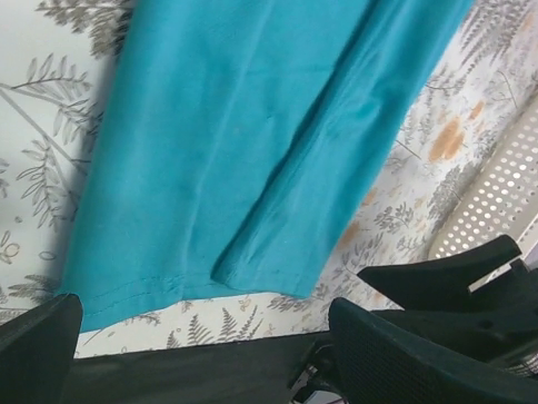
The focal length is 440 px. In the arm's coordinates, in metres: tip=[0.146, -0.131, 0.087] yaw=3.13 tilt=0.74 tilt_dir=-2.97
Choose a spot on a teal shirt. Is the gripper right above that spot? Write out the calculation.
Teal shirt: pixel (263, 94)
Where the gripper would land: (110, 224)
Offset right in the picture ≈ 0.098 m
Offset up in the picture ≈ 0.024 m
Picture right, in the arm's axes = (cos(yaw), sin(yaw)) = (cos(3.13), sin(3.13)) = (-1.000, 0.012)
Picture up, in the arm's axes = (-sin(yaw), cos(yaw)) = (-0.012, -1.000)
Move = offset right × picture right + offset up × picture up = 0.098 × (-1.000, 0.012) + 0.024 × (-0.012, -1.000) = (-0.098, -0.023) m
Target = tip + move = (0.146, -0.131) + (-0.098, -0.023) = (0.048, -0.154) m
Distance to move = √((-0.098)² + (-0.023)²) = 0.101 m
Lined up (within 0.02 m)? 0.101 ≥ 0.02, so no
